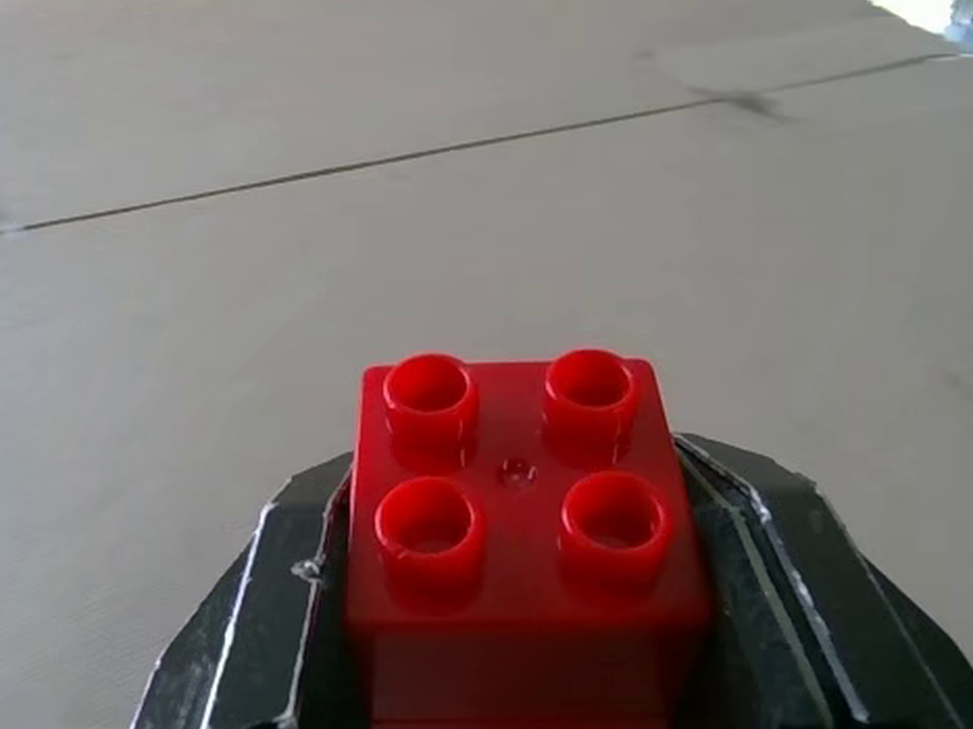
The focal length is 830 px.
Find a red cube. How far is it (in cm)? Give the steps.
Location: (526, 613)
Edge pixels: (348, 574), (698, 559)
Size in pixels = √((698 − 348)² + (574 − 559)²) = 350 px
Real size ≈ 3.0 cm
Distance from the camera = focal length × real size ÷ size in pixels = 830 × 3.0 ÷ 350 = 7.1 cm
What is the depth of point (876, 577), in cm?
6.4
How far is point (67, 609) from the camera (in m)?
0.10
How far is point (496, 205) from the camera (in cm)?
17.4
